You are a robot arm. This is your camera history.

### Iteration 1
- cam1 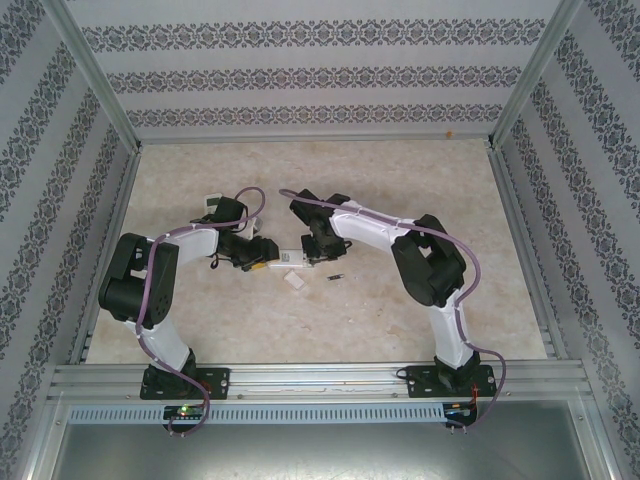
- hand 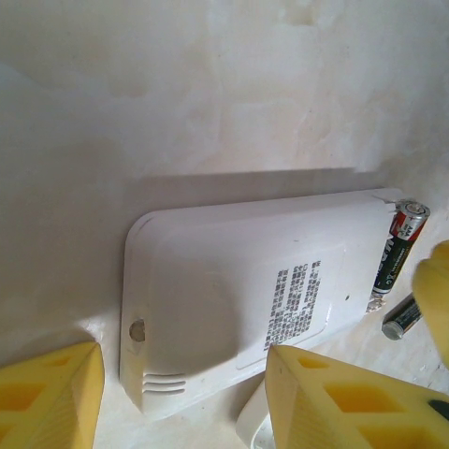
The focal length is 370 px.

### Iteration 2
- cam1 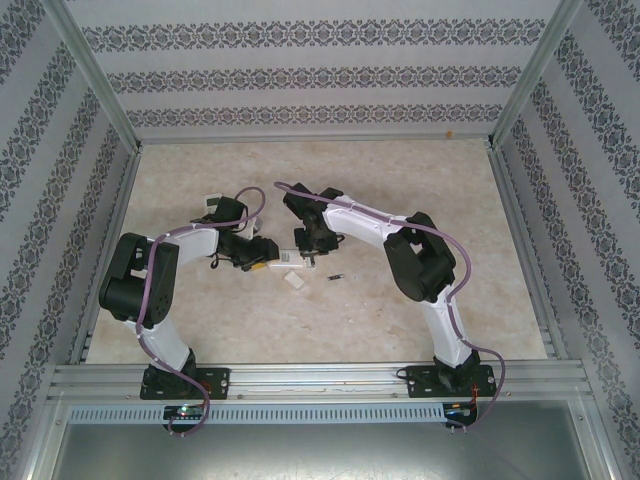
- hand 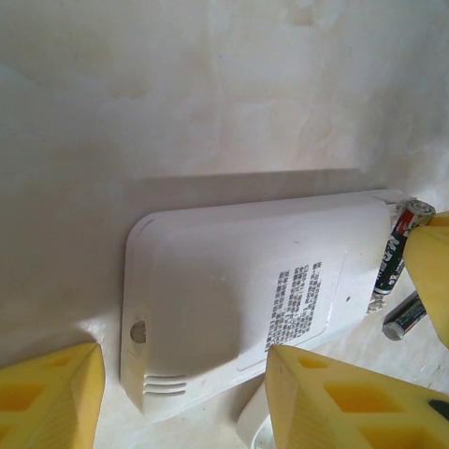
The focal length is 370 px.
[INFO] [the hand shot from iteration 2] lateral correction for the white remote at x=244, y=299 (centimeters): 1.5 to the right
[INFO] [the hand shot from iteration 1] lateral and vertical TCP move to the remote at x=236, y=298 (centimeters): 1.2 to the right and 1.7 up
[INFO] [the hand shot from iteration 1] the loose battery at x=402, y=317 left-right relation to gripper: right
